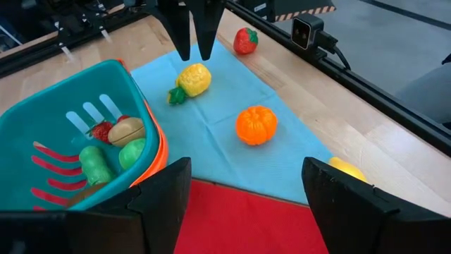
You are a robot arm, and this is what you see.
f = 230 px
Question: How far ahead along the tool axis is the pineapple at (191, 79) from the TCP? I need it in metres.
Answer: 0.264 m

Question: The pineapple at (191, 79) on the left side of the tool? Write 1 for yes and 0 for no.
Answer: 1

